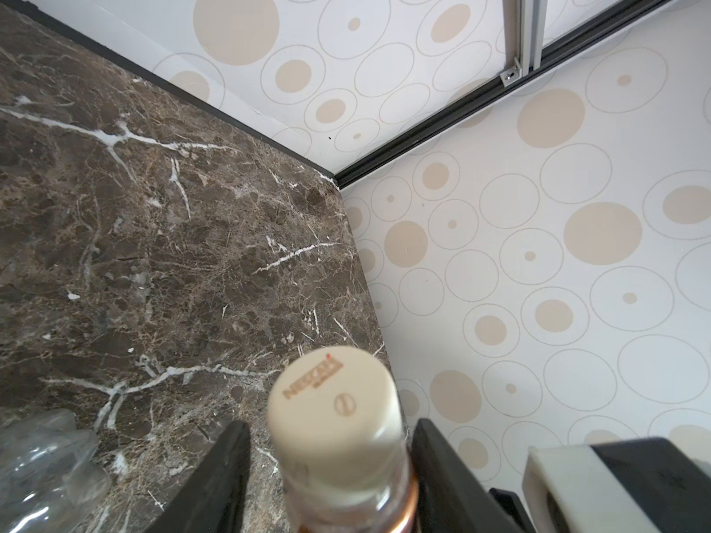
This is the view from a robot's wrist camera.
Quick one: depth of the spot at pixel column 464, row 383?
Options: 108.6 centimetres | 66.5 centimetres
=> 66.5 centimetres
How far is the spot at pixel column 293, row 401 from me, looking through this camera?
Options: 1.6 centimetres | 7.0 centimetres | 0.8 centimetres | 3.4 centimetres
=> 7.0 centimetres
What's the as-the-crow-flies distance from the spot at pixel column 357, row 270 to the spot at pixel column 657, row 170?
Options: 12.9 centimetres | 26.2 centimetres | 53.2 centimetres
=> 53.2 centimetres
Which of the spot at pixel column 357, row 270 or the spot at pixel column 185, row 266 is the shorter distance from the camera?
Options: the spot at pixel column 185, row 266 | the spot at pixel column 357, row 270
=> the spot at pixel column 185, row 266
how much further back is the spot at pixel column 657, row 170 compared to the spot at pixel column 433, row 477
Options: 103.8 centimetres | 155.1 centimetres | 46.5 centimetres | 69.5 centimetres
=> 46.5 centimetres
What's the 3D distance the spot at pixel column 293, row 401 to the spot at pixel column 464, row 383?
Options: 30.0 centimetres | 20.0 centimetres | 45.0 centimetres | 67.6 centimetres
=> 67.6 centimetres
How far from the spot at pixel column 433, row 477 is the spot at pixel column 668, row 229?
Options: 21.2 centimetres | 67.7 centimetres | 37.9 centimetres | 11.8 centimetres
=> 67.7 centimetres
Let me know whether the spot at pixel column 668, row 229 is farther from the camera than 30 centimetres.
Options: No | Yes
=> Yes
